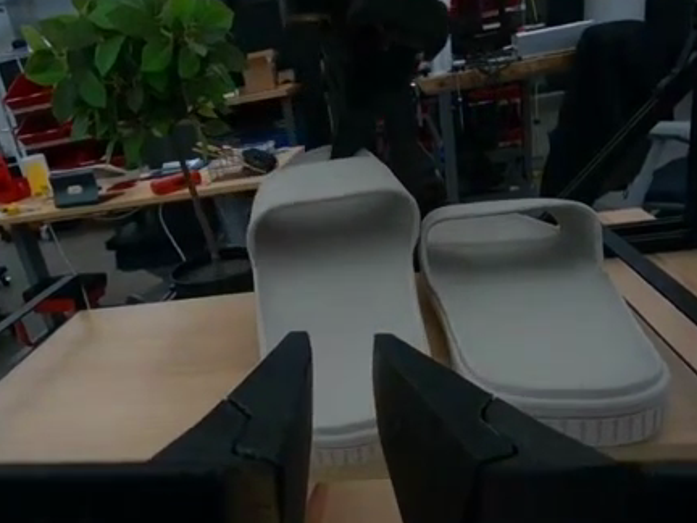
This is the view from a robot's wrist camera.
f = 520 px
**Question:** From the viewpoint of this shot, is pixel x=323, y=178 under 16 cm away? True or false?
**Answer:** False

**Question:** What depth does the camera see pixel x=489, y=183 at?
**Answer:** 357 cm

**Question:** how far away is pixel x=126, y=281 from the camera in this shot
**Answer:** 311 cm

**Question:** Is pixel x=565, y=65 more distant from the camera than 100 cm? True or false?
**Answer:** True

